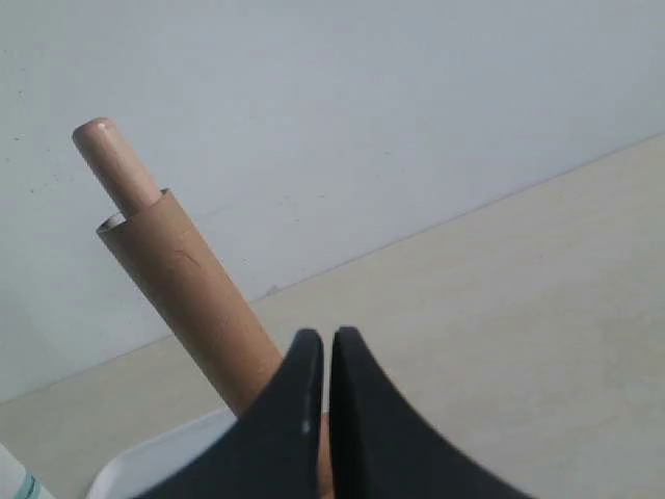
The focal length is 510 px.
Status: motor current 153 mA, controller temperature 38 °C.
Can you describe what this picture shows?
A brown tube with a round-ended rod sticking out of it slants across a beige surface near a white tray-like object, with dark gripper fingers in front and a pale grey wall behind.
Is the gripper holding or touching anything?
The dark gripper fingers are right in front of a brown object, but it isn't clear whether they are touching it.
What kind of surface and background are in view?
There is a flat beige surface with a plain pale grey wall behind it.
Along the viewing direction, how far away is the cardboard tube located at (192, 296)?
12.2 inches
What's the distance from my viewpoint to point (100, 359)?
32.6 inches
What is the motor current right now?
The motor current is 153 mA.
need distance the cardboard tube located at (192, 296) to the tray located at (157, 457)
12.6 inches
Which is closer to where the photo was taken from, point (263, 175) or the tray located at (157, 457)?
the tray located at (157, 457)
